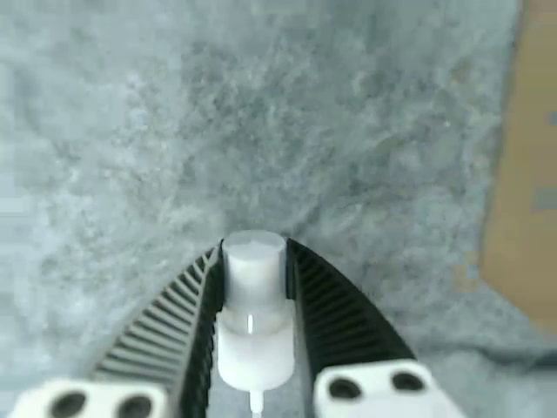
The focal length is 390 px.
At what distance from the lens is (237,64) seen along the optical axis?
0.389 feet

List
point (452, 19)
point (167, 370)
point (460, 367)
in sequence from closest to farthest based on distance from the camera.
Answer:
point (167, 370) → point (452, 19) → point (460, 367)

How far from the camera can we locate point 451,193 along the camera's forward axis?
0.13 meters

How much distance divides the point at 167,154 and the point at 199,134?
0.50 inches

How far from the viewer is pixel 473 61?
11.9cm

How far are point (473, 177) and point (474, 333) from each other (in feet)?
0.21

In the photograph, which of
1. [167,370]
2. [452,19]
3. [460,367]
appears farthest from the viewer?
[460,367]

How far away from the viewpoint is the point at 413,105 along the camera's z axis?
0.12m

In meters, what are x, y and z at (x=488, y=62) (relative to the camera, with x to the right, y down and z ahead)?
(0.063, -0.045, 0.119)

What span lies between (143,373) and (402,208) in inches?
3.75

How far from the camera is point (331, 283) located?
0.369 ft

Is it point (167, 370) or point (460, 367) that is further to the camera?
point (460, 367)

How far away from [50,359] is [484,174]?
17.2cm

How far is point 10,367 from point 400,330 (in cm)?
15.3

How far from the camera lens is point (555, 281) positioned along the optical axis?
0.14 m

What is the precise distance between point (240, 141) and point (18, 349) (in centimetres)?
11.8

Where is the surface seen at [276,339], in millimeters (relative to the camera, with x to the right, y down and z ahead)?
(-1, 41, 127)

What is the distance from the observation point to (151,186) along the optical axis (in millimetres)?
131

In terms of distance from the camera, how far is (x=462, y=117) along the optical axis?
0.409 feet

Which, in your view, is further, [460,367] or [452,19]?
[460,367]

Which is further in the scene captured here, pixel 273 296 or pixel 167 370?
pixel 273 296

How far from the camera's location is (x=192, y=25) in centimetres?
11.5

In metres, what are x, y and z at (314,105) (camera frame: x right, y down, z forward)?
(0.011, -0.033, 0.123)
